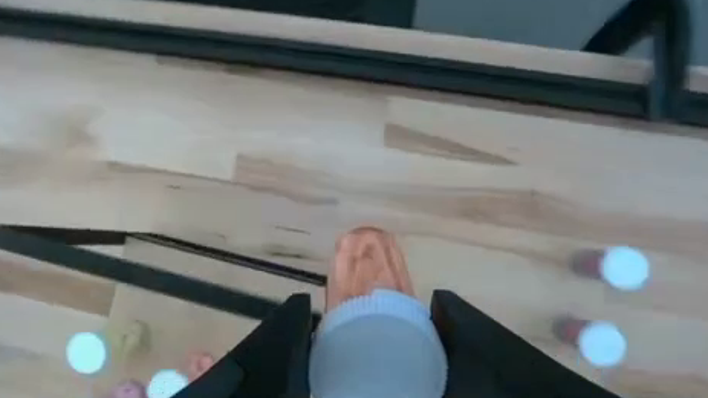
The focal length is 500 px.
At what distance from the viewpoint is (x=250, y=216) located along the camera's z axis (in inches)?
16.05

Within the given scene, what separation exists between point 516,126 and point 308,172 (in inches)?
6.69

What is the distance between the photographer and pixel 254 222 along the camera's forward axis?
0.407 meters

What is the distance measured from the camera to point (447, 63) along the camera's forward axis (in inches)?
15.67

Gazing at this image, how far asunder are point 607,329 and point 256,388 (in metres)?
0.361

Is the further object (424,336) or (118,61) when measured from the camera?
(118,61)

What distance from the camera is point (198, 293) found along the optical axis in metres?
0.358

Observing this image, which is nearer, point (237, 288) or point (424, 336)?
point (424, 336)

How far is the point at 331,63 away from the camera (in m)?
0.404

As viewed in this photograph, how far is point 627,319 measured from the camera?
38.1cm

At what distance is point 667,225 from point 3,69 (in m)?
0.587

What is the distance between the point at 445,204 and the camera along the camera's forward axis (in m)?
0.398

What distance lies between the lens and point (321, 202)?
405 mm

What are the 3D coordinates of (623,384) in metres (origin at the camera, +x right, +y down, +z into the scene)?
(0.202, 0.141, 0.376)

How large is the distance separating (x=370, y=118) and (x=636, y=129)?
20.3 cm

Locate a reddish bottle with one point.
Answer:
(366, 271)

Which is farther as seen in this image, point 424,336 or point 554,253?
point 554,253

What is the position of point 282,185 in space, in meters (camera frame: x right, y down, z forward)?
(-0.062, -0.011, 0.408)
